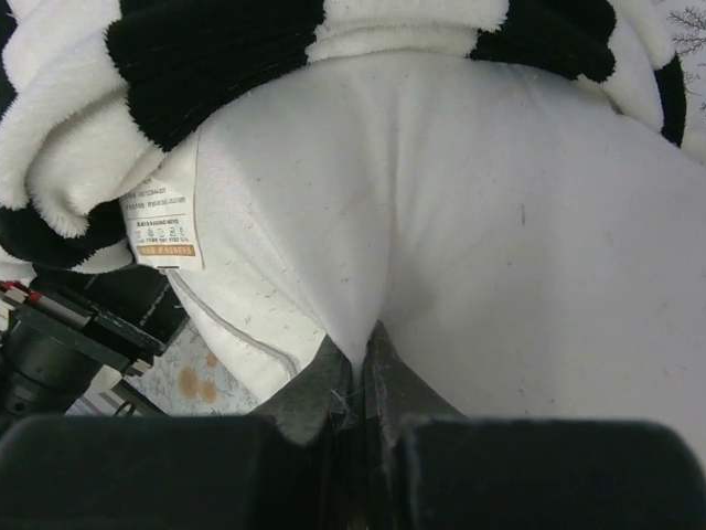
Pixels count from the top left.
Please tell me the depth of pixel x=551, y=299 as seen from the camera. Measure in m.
roughly 0.171 m
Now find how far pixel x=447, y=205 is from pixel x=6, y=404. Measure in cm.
roughly 28.1 cm
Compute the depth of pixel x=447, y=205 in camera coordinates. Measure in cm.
roughly 16.8 cm
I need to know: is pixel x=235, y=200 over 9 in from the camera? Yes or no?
no
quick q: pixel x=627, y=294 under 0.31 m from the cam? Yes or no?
yes
